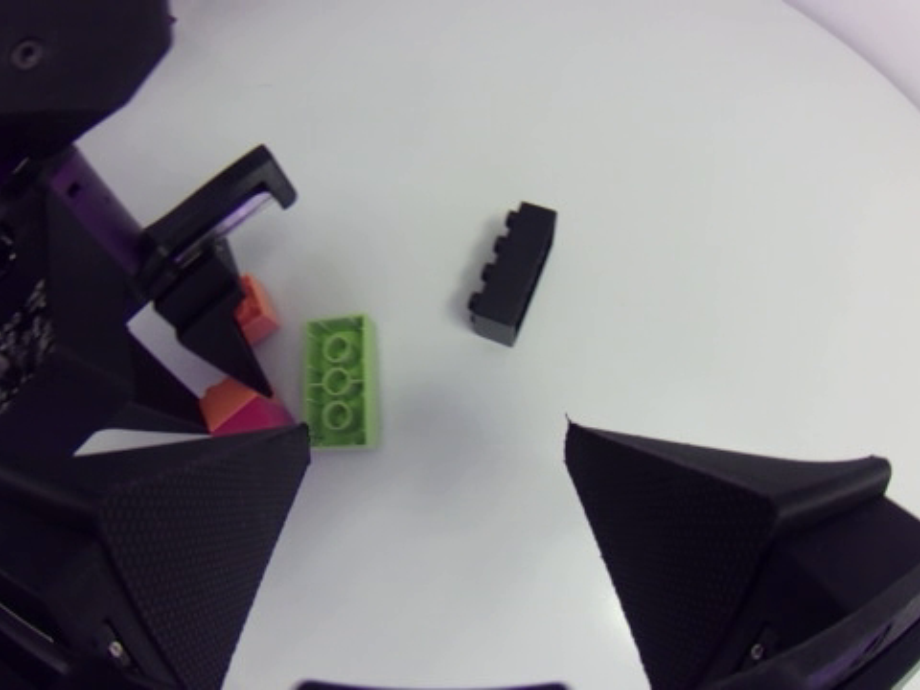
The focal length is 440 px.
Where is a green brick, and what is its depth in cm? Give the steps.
Position in the image: (338, 344)
Endpoints: (341, 317), (341, 447)
Apparent size = 447 − 317 = 130 px
Actual size ≈ 6.3 cm
Distance = focal length × actual size ÷ apparent size = 440 × 6.3 ÷ 130 = 21.3 cm
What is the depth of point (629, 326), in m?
0.206
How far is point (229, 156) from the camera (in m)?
0.296
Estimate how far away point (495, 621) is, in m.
0.167
